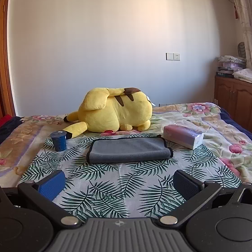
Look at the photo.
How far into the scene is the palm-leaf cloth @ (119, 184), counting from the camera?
about 447 mm
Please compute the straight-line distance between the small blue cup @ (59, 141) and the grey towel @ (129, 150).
about 273 mm
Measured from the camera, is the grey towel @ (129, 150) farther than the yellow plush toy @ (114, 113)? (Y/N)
N
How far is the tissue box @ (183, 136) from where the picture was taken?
about 640 mm
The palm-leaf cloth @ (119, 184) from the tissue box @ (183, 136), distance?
about 336 mm
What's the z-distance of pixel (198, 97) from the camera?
about 1944 mm
